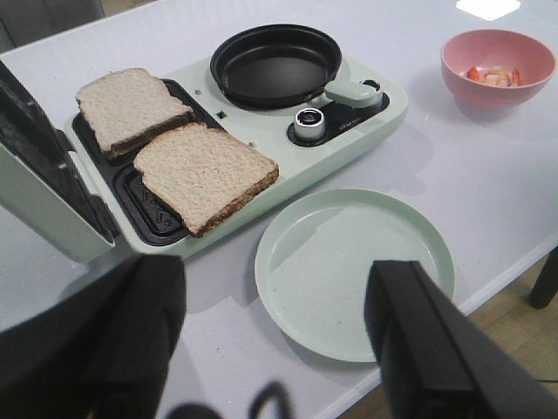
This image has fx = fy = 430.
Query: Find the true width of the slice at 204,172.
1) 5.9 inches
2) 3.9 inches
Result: 2)
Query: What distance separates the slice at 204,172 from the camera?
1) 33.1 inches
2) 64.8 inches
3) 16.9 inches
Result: 3)
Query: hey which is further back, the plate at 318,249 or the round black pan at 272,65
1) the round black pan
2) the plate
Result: 1)
